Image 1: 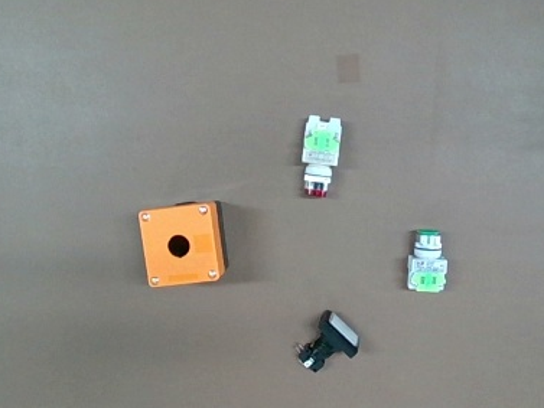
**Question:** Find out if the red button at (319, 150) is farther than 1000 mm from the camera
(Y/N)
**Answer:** N

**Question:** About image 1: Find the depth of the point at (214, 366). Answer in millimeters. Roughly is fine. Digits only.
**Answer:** 623

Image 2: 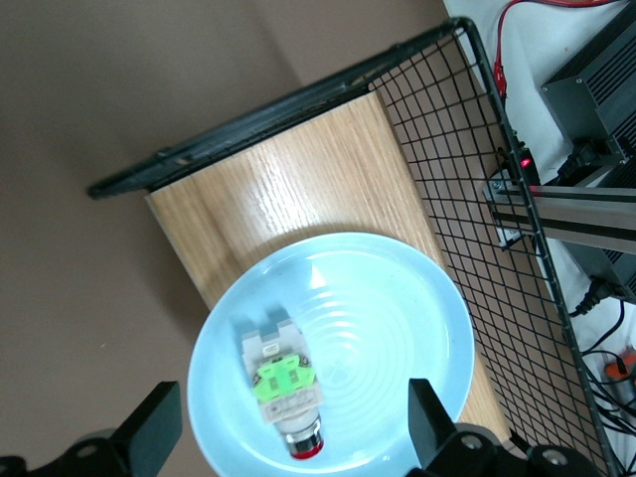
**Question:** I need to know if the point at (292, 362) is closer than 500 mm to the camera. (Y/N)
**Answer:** Y

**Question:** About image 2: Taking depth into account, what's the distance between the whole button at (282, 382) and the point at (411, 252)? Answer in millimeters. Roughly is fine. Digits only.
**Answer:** 110

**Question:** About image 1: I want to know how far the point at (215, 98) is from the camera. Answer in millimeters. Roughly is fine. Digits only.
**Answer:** 603

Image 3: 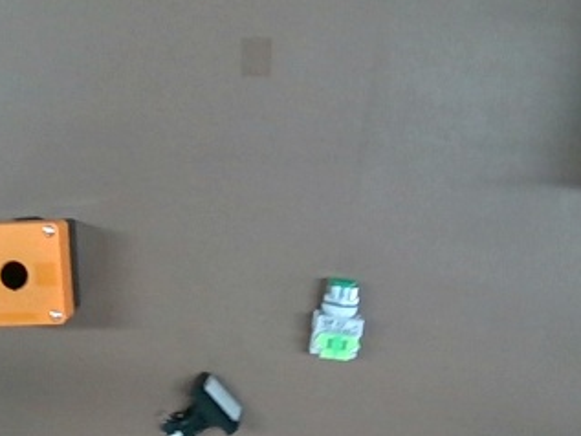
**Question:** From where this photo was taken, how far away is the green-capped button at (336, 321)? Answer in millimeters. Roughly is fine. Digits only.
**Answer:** 575

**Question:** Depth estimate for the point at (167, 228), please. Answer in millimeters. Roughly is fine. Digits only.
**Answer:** 579

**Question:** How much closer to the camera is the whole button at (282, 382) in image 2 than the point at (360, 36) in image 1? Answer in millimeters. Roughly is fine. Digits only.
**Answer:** 364

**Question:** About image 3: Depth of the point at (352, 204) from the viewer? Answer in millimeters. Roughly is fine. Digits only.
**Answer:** 593

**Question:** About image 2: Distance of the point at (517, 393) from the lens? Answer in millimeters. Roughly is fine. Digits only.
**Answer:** 530

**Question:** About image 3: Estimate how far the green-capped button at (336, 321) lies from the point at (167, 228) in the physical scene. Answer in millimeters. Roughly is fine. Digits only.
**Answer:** 157

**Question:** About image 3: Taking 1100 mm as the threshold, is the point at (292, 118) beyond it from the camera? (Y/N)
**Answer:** N

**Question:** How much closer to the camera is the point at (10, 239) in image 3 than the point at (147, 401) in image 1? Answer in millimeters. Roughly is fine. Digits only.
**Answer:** 126

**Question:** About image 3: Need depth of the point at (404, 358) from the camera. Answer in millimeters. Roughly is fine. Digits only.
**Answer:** 606

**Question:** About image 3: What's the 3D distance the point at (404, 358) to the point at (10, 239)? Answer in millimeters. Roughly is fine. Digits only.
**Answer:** 335

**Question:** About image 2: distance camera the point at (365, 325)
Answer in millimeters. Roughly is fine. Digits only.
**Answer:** 262

